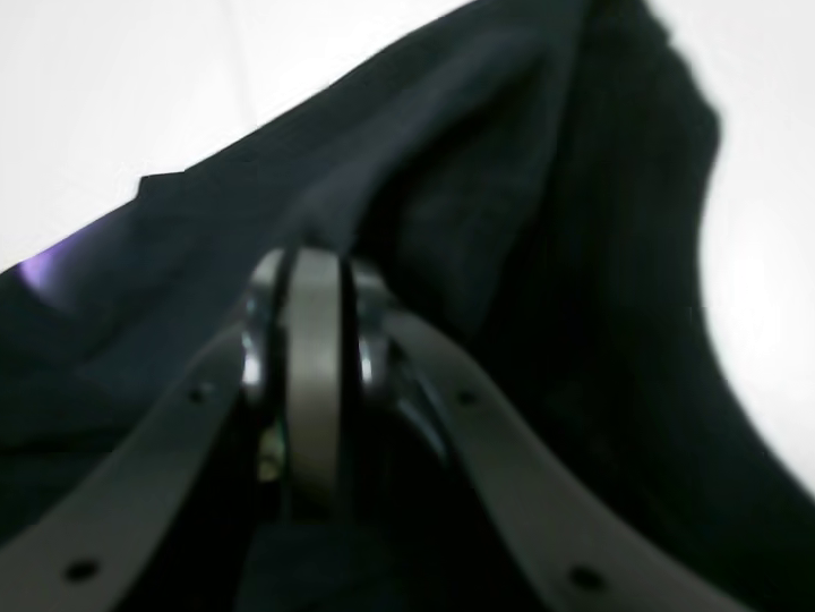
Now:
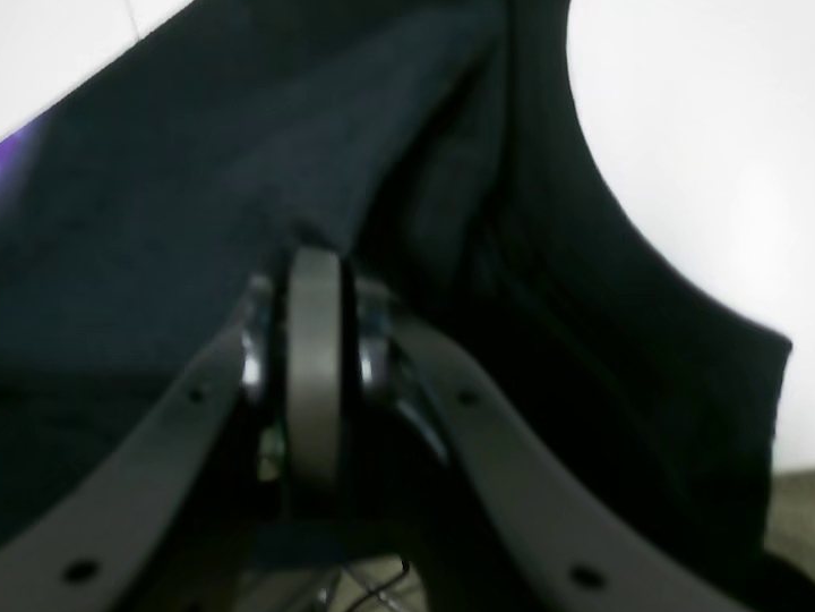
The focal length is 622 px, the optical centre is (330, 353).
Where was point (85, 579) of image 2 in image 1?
on the gripper
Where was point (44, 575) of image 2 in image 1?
on the gripper
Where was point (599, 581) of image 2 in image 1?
on the gripper
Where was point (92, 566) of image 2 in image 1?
on the gripper
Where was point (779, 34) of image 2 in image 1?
out of view
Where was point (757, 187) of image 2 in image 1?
out of view
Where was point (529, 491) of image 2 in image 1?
on the gripper
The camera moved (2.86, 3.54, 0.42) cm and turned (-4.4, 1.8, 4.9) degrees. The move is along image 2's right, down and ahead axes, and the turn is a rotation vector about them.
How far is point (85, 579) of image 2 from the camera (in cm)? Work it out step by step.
Same point in image 1: it moves with the camera, so can't triangulate
Depth by eye: about 5.8 cm
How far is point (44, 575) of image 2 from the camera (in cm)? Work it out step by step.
Same point in image 1: it moves with the camera, so can't triangulate
Depth by eye: about 5.7 cm
